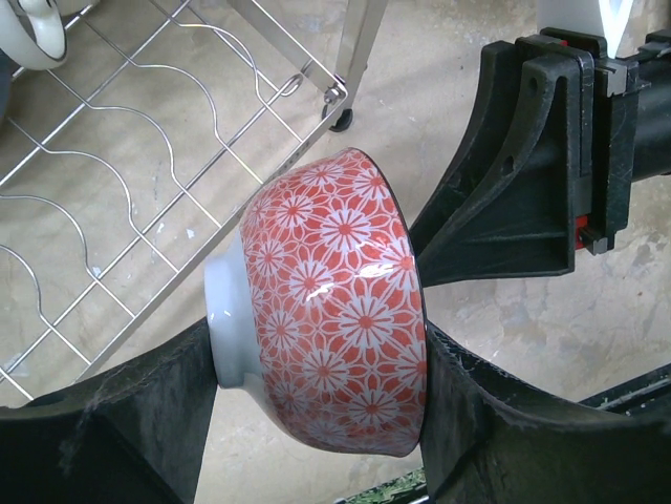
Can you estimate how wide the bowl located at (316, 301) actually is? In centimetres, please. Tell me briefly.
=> 6.3 cm, roughly.
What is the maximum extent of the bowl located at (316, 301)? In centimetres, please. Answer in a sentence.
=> It comes to about 8.9 cm.
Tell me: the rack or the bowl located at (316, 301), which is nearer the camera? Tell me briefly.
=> Should be the bowl.
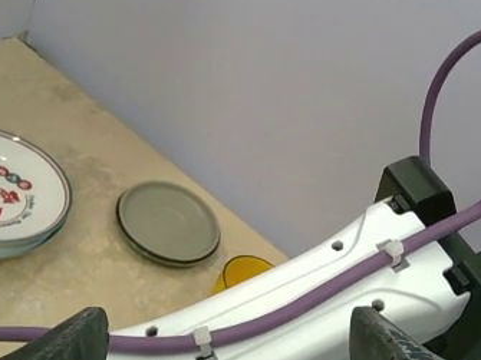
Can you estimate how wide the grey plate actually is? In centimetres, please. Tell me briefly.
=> 14.4 cm, roughly.
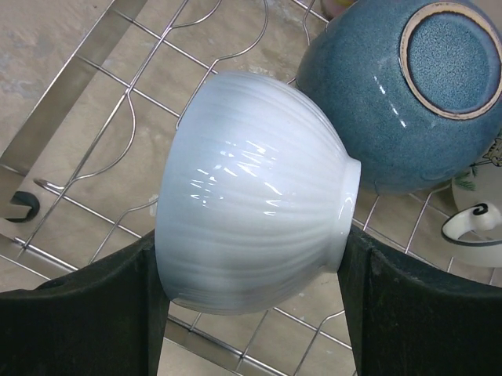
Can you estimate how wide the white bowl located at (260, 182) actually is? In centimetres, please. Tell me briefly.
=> 6.8 cm, roughly.
